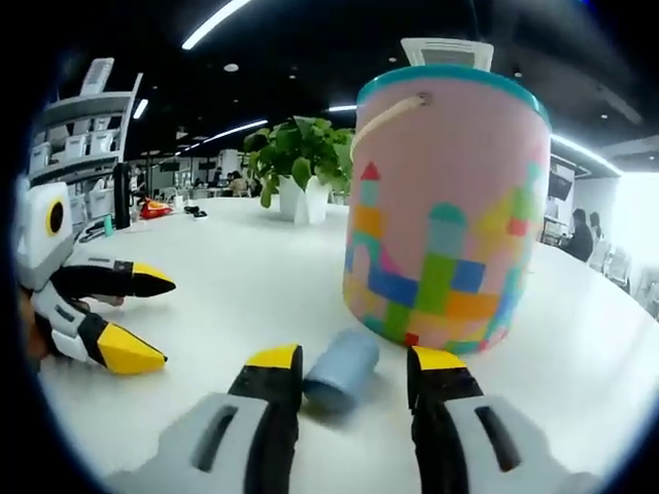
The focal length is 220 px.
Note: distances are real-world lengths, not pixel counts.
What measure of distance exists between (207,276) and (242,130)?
19.353ft

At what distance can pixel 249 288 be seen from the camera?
0.21 meters

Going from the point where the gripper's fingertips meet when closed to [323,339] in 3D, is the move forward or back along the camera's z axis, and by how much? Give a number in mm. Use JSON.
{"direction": "forward", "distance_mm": 24}

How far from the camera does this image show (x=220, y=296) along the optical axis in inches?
7.35

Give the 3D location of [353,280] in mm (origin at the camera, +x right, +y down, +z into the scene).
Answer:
(6, 25, 183)

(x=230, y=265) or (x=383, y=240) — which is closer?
(x=383, y=240)

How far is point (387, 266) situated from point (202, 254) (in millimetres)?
292

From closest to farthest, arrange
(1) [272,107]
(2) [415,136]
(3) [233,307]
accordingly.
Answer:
(2) [415,136]
(3) [233,307]
(1) [272,107]

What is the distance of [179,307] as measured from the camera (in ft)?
0.51

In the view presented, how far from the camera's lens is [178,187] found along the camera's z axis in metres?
4.68

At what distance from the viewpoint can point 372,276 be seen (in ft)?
0.52

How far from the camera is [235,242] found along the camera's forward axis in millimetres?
359

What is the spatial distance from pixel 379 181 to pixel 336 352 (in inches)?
4.31

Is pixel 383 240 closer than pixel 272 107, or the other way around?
pixel 383 240

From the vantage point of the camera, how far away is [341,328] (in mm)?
165

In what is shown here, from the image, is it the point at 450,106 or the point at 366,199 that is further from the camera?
the point at 366,199

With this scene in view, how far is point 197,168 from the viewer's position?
486.5 centimetres

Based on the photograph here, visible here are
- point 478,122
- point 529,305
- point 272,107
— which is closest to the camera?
point 478,122

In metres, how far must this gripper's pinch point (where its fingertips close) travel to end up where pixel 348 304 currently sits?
0.07

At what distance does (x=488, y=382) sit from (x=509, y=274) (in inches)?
3.00

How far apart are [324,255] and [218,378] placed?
24.8 centimetres

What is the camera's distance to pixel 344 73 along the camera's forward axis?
2474 millimetres

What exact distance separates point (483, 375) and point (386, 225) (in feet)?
0.42

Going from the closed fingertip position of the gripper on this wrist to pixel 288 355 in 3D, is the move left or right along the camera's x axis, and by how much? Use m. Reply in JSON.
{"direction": "left", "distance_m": 0.039}

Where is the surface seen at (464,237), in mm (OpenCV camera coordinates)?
(68, -8, 111)

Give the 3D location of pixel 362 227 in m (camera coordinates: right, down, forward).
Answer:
(0.012, -0.018, 0.163)

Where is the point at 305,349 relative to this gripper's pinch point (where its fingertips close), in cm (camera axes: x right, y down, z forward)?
(-4.1, 1.3, 1.1)
